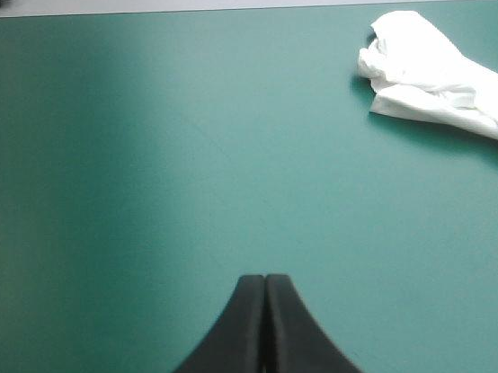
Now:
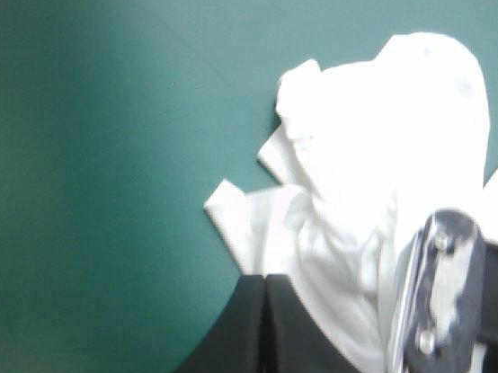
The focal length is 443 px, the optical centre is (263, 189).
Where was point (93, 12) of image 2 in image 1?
[142, 110]
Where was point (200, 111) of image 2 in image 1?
[211, 176]
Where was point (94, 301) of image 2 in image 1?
[119, 299]
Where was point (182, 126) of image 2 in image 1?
[196, 184]
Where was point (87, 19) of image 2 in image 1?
[138, 114]
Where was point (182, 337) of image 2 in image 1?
[182, 330]
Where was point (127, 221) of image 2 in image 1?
[149, 245]
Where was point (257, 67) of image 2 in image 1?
[254, 150]
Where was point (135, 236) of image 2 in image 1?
[154, 256]
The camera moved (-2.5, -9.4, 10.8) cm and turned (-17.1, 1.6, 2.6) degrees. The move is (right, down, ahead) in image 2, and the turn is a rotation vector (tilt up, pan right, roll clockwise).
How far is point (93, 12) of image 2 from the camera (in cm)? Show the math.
Same point in image 1: (142, 110)
Lens distortion: small
Without the rotation = (142, 110) rotated by (17.1, -1.6, -2.6) degrees = (108, -33)
Shift in y = -33 − 12 = -45 px
Pixels from centre = -33 − 189 = -222 px
Depth = (focal length × move down − pixels from centre × move ahead) / shift = (443 × (-9.4) − (-222) × 10.8) / (-45) = (-4164.2 − (-2397.6)) / (-45) = -1766.6 / (-45) = 39.3 cm
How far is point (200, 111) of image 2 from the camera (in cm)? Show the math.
Same point in image 1: (211, 176)
Lens distortion: small
Without the rotation = (211, 176) rotated by (17.1, -1.6, -2.6) degrees = (191, 41)
Shift in y = 41 − 111 = -70 px
Pixels from centre = 41 − 189 = -148 px
Depth = (focal length × move down − pixels from centre × move ahead) / shift = (443 × (-9.4) − (-148) × 10.8) / (-70) = (-4164.2 − (-1598.4)) / (-70) = -2565.8 / (-70) = 36.7 cm
